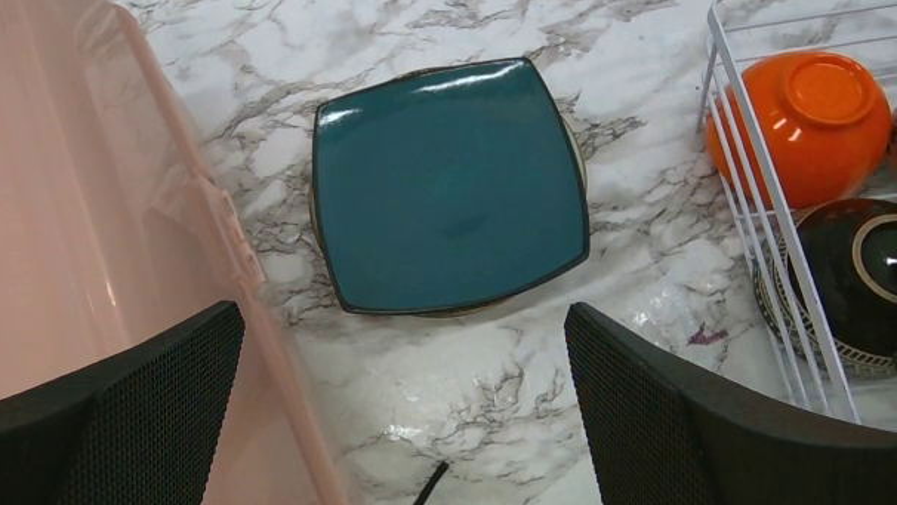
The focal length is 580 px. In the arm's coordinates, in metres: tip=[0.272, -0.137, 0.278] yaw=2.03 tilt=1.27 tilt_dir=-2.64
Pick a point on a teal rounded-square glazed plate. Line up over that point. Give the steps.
Teal rounded-square glazed plate: at (447, 182)
Where the gripper would land: (465, 419)
Error right in the image ≈ -0.007 m
Error up in the image ≈ 0.159 m
Image right, in the arm's axes = (cos(yaw), sin(yaw)) = (cos(2.03), sin(2.03)) = (-0.443, 0.896)
Image up, in the arm's axes = (-sin(yaw), cos(yaw)) = (-0.896, -0.443)
Move = error right · image right + error up · image up = -0.007 · (-0.443, 0.896) + 0.159 · (-0.896, -0.443) = (-0.139, -0.077) m
New position = tip + move = (0.272, -0.137) + (-0.139, -0.077) = (0.133, -0.214) m
Length of the move = √((-0.139)² + (-0.077)²) = 0.159 m
Already lined up (within 0.02 m)? 0.159 ≥ 0.02, so no
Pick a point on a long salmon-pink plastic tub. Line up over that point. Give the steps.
Long salmon-pink plastic tub: at (95, 234)
Where the gripper would land: (465, 419)
Error right in the image ≈ -0.139 m
Error up in the image ≈ 0.054 m
Image right, in the arm's axes = (cos(yaw), sin(yaw)) = (cos(2.03), sin(2.03)) = (-0.443, 0.896)
Image up, in the arm's axes = (-sin(yaw), cos(yaw)) = (-0.896, -0.443)
Move = error right · image right + error up · image up = -0.139 · (-0.443, 0.896) + 0.054 · (-0.896, -0.443) = (0.013, -0.148) m
New position = tip + move = (0.272, -0.137) + (0.013, -0.148) = (0.285, -0.285) m
Length of the move = √(0.013² + (-0.148)²) = 0.149 m
Already lined up (within 0.02 m)? 0.149 ≥ 0.02, so no
